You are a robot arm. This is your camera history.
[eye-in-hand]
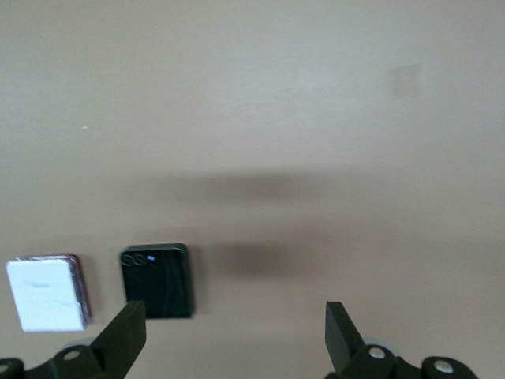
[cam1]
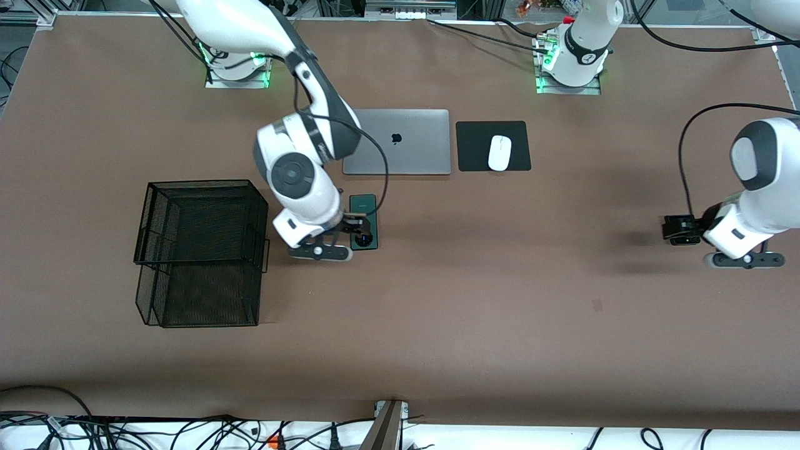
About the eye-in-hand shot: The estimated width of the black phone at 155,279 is 75 millimeters.
